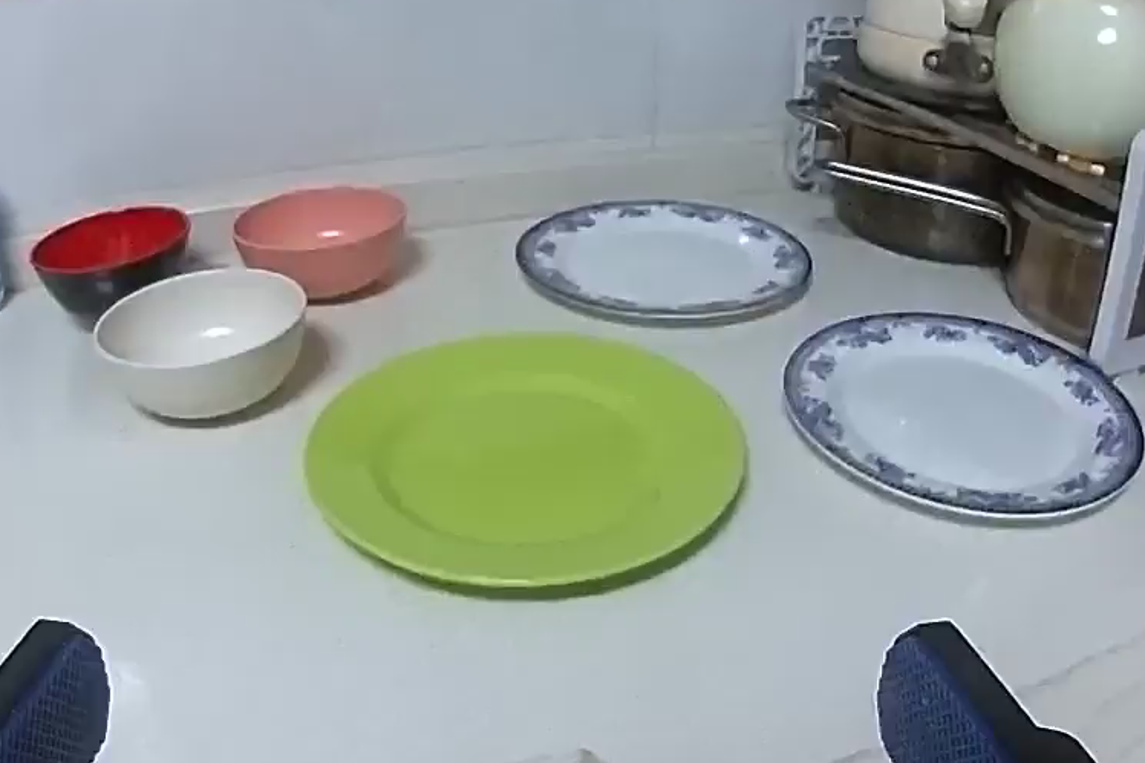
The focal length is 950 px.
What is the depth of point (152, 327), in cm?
55.2
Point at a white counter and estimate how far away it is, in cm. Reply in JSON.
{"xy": [205, 674], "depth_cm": 34.6}
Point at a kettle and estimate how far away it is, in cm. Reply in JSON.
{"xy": [1098, 68], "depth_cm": 45.7}
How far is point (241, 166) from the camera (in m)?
0.717
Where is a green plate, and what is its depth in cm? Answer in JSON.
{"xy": [524, 463], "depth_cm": 46.2}
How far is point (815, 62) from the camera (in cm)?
75.2
